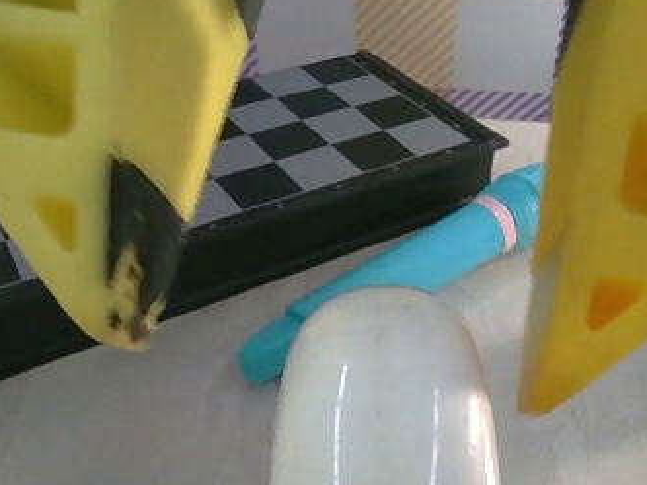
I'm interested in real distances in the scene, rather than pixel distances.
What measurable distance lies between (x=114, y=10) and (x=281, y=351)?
0.999ft

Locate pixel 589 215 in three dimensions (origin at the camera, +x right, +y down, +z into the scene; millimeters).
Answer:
(26, -3, 74)

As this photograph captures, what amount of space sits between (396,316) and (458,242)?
35.9cm

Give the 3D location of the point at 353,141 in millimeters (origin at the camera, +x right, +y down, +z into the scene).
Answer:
(20, -64, 499)

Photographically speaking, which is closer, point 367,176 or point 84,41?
point 84,41

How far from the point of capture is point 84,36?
0.08 meters

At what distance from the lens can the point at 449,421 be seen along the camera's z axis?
61 millimetres

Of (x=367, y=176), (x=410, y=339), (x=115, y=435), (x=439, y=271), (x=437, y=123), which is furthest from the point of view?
(x=437, y=123)

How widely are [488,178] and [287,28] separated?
27.4cm

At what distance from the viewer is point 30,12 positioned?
82mm

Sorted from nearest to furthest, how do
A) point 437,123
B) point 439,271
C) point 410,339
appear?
point 410,339, point 439,271, point 437,123

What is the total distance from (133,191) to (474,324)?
0.34 metres

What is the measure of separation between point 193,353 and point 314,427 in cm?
34.8

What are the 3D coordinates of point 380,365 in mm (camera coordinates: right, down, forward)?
(5, 10, 65)

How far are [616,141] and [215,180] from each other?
15.84 inches

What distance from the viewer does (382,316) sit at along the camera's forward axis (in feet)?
0.23

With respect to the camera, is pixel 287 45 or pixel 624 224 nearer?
pixel 624 224

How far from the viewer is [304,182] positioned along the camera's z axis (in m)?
0.46

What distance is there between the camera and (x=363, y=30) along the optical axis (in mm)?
677

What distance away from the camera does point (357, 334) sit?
0.07 meters

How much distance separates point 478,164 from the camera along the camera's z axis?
1.611 feet

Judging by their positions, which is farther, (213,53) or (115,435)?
(115,435)

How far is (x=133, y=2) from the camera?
0.08 meters
